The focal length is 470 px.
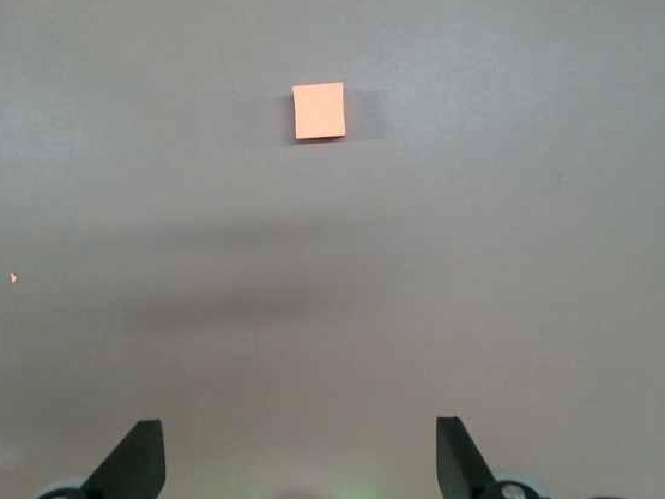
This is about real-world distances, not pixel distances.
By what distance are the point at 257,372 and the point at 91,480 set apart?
579 millimetres

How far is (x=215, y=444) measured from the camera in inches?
27.72

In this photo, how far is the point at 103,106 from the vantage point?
0.604 metres

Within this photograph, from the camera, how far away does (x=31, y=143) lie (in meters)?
0.618

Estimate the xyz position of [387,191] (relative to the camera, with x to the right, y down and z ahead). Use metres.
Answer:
(0.073, -0.077, 0.616)

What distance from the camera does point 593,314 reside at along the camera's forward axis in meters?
0.642

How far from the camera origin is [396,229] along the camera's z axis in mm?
626

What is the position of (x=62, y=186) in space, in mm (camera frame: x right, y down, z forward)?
(-368, -86, 628)

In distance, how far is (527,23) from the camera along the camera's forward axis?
1.858ft

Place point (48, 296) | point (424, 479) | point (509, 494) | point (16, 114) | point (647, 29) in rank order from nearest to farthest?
point (509, 494) → point (647, 29) → point (16, 114) → point (48, 296) → point (424, 479)

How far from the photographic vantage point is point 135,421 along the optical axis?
70.1 centimetres

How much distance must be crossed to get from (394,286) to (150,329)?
357mm

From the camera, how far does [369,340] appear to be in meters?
0.660

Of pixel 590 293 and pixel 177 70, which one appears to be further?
pixel 590 293

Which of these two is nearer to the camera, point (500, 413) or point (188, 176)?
point (188, 176)

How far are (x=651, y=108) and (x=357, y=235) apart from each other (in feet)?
1.322

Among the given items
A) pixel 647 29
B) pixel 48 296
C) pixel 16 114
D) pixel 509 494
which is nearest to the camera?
pixel 509 494

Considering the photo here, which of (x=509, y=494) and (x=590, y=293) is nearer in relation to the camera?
(x=509, y=494)

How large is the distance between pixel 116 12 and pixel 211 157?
0.210 meters

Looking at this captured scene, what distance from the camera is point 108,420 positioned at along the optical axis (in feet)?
2.303

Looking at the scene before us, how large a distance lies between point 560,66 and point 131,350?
69.8cm

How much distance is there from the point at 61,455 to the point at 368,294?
54.9cm

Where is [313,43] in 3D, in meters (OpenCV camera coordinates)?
(-0.024, -0.257, 0.581)
